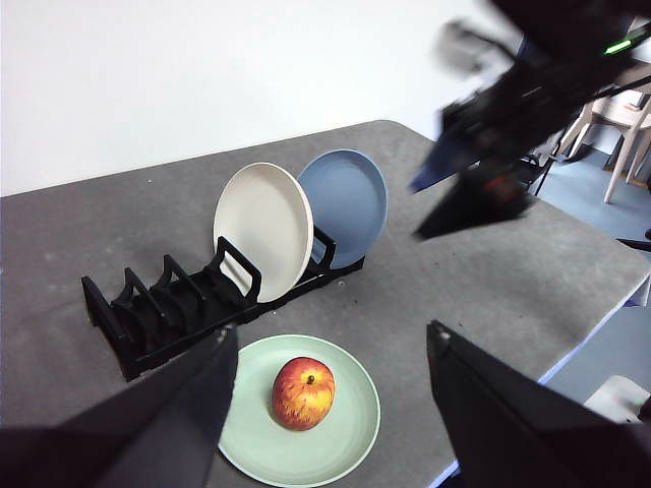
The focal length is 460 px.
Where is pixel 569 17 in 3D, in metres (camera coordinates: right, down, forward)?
(0.156, -0.150, 0.307)

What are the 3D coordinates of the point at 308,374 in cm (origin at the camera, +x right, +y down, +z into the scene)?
(-2.8, 14.8, 52.4)

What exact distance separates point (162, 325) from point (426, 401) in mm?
359

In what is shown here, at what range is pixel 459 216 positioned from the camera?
1.292 feet

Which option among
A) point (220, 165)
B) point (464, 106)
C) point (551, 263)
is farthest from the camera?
point (220, 165)

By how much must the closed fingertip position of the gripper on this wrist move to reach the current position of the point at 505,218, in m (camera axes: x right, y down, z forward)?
(0.141, -0.049, 0.248)

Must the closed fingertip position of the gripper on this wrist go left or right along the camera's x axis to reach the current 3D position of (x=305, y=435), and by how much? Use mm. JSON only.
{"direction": "left", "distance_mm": 31}

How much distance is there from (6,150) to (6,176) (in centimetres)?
4.7

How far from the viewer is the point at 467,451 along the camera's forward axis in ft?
0.36

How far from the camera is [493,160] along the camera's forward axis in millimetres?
369

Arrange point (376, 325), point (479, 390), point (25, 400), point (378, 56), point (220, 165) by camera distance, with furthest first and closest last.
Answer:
point (378, 56) > point (220, 165) > point (376, 325) > point (25, 400) > point (479, 390)

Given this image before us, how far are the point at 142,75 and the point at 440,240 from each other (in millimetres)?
633

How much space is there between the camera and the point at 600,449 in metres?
0.06

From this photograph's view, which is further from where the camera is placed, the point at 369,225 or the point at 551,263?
the point at 551,263

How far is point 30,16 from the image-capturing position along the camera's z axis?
695mm

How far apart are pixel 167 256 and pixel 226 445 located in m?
0.27

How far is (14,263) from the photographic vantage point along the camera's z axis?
2.241 ft

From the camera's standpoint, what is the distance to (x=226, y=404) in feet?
0.41

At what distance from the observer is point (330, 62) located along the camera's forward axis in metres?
1.12

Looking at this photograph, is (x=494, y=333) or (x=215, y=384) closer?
(x=215, y=384)

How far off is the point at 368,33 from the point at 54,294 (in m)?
0.90

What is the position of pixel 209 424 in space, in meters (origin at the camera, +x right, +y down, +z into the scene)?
(-0.030, 0.043, 0.112)

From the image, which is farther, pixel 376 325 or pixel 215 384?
pixel 376 325

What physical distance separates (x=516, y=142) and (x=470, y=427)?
0.998 feet

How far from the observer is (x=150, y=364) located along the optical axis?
22.60 inches

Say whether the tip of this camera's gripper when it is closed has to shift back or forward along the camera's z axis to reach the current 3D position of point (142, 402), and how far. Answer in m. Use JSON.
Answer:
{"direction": "back", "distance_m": 0.045}

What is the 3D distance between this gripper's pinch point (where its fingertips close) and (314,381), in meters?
0.41
